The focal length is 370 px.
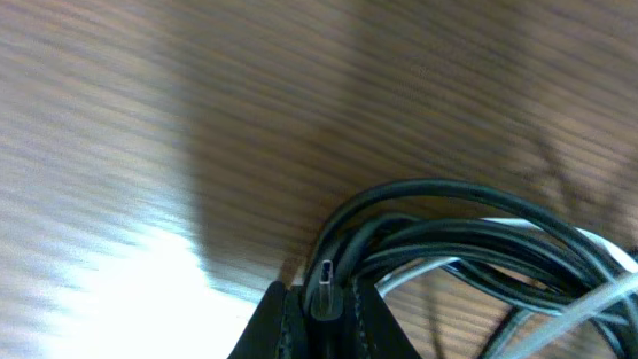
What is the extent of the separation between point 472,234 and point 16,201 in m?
0.128

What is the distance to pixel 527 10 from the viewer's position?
110mm

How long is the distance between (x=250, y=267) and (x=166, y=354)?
0.037m

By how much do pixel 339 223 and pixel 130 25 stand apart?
7.7 centimetres

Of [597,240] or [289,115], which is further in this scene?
[597,240]

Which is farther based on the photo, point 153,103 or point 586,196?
point 586,196

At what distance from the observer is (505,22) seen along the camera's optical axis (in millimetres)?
110

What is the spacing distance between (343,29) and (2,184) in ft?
0.329

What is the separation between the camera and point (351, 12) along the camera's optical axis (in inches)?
4.05

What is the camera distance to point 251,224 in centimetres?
11.0

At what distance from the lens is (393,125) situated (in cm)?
11.1

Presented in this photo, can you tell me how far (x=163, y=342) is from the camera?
0.370 feet

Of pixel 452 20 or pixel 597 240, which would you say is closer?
pixel 452 20

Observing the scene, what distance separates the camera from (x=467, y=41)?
4.31 inches

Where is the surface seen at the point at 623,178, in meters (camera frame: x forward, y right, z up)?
(0.127, 0.106, 0.000)

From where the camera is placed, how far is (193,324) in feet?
0.371

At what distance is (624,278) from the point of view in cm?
11.1

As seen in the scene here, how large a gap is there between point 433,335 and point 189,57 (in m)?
0.116

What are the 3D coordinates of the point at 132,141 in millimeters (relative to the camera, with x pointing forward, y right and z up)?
(101, -51, 10)

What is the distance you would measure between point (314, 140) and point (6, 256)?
90 millimetres

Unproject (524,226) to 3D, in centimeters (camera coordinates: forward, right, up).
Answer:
(11.6, 6.5, -1.5)
